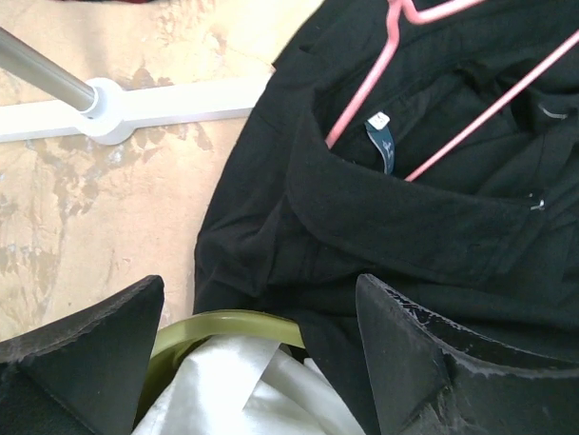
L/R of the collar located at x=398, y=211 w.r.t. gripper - Right.
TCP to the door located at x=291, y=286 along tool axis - Not in this picture.
